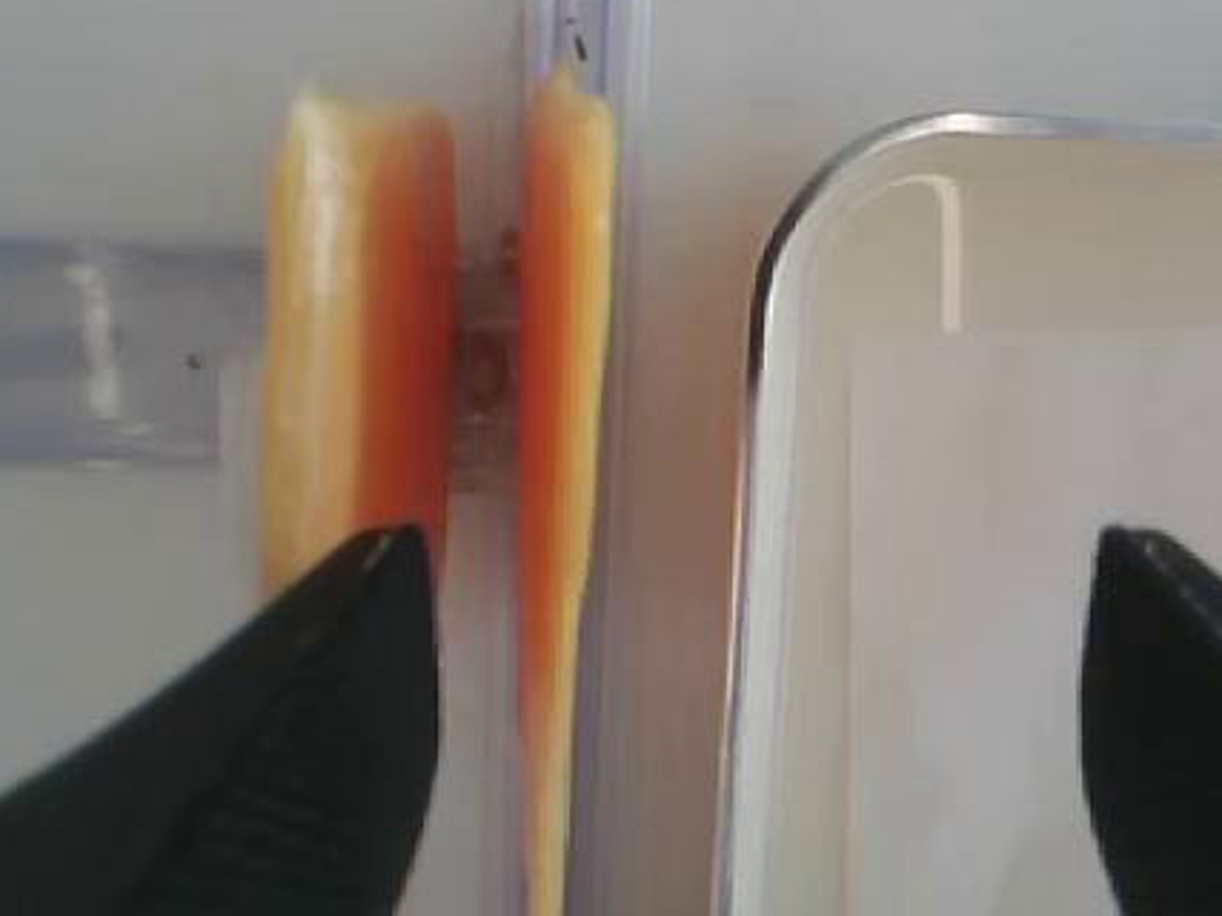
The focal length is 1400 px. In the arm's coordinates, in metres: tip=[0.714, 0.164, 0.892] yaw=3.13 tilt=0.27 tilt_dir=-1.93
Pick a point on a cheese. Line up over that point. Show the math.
Cheese: at (359, 324)
Going straight down, the gripper lands at: (692, 357)
Offset right in the image ≈ -0.035 m
Offset up in the image ≈ 0.022 m
Image right, in the arm's axes = (cos(yaw), sin(yaw)) = (cos(3.13), sin(3.13)) = (-1.000, 0.012)
Image up, in the arm's axes = (-sin(yaw), cos(yaw)) = (-0.012, -1.000)
Move = offset right · image right + offset up · image up = -0.035 · (-1.000, 0.012) + 0.022 · (-0.012, -1.000) = (0.035, -0.022) m
Target = tip + move = (0.714, 0.164) + (0.035, -0.022) = (0.749, 0.142) m
Distance to move = √(0.035² + (-0.022)²) = 0.041 m
Lined up before moving (within 0.02 m)? 0.041 ≥ 0.02, so no
